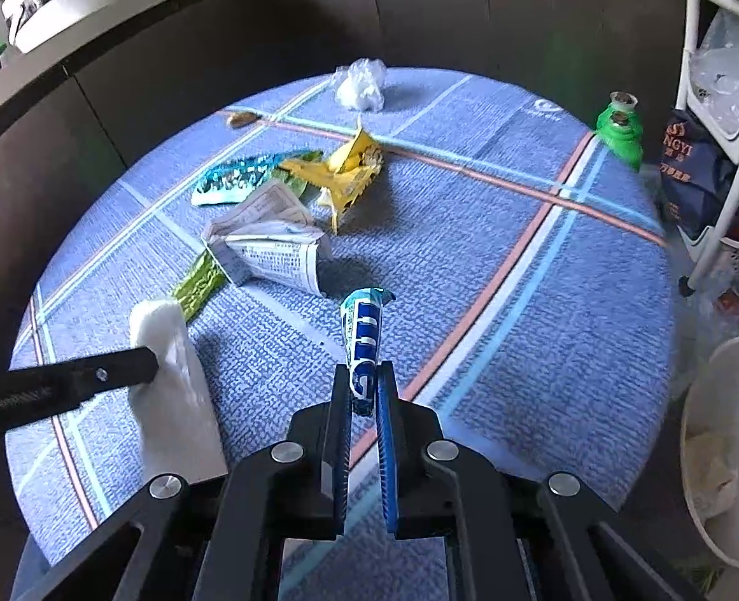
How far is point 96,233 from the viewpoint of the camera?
337 millimetres

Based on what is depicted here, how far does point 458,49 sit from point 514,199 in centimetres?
90.2

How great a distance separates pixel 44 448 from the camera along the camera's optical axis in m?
0.186

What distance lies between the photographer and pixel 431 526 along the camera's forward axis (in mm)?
67

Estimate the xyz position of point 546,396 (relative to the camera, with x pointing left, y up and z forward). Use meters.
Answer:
(-0.077, -0.042, 0.154)

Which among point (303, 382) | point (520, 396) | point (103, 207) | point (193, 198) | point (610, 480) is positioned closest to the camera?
point (610, 480)

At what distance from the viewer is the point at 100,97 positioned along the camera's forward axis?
1.633 feet

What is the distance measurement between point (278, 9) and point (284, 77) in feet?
0.726

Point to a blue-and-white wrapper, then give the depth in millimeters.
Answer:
(364, 333), 131 millimeters

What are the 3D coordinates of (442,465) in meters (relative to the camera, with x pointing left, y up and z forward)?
(-0.015, -0.034, 0.074)

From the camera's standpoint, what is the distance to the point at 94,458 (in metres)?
0.177

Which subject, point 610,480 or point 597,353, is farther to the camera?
point 597,353

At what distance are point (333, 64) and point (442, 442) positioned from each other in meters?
1.178

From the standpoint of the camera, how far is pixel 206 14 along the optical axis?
2.218 feet

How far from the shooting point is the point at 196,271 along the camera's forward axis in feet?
0.790

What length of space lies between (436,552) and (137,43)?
2.811ft

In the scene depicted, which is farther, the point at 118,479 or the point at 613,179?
the point at 613,179

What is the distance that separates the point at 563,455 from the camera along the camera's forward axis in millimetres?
137
